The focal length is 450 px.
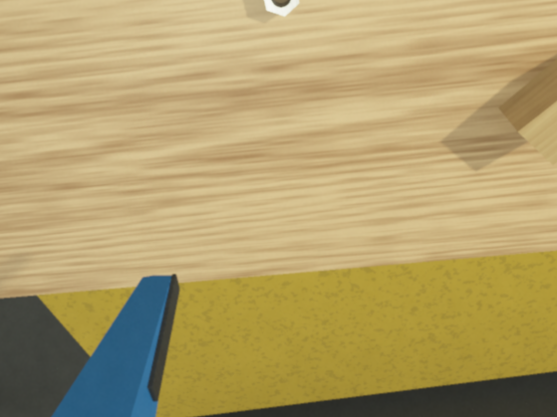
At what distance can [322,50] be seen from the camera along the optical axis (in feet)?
0.951

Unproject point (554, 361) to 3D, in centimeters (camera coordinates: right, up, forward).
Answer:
(31.9, -17.7, 52.0)

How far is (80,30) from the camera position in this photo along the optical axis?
0.282 metres

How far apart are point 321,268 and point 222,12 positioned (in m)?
0.237

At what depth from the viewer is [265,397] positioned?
1.857 ft

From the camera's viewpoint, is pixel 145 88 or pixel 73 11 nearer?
pixel 73 11

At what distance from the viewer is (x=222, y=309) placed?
455mm

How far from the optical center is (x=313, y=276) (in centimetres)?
42.5

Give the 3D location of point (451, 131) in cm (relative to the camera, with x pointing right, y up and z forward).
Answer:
(12.6, 5.6, 32.8)

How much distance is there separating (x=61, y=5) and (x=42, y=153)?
11.4cm

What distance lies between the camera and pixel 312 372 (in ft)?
1.741

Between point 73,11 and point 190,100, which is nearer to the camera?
point 73,11

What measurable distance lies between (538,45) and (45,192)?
0.370 metres

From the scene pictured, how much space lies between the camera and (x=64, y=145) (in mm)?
335

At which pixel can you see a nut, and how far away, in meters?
(275, 5), 0.264 meters

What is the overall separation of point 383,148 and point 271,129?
84mm

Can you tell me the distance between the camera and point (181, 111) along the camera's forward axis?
1.042 feet
